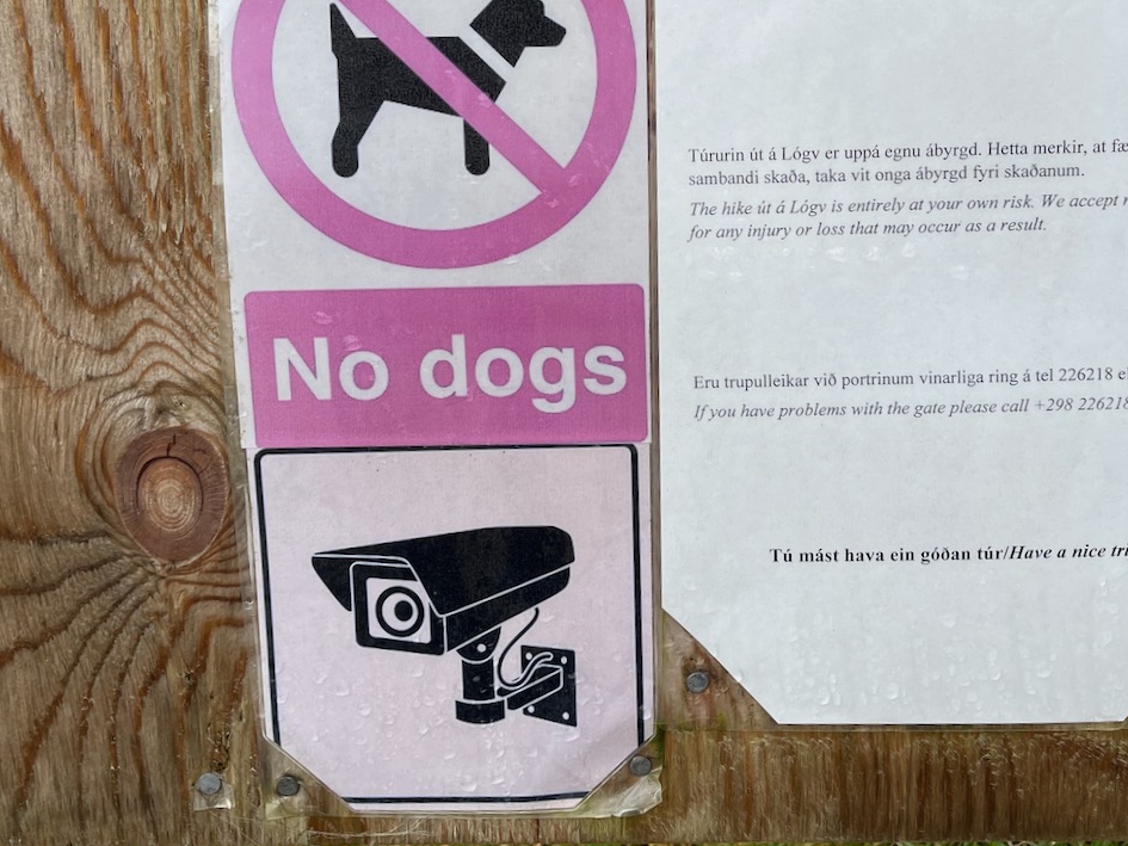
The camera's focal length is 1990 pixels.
the wood knot seen at <173, 493> physical width = 40 mm
camera range to the wood knot seen at <173, 493> = 717 mm
the laminated plastic sign seen at <445, 325> camera range = 705 mm
camera range to the white paper notice seen at <957, 296> = 703 mm
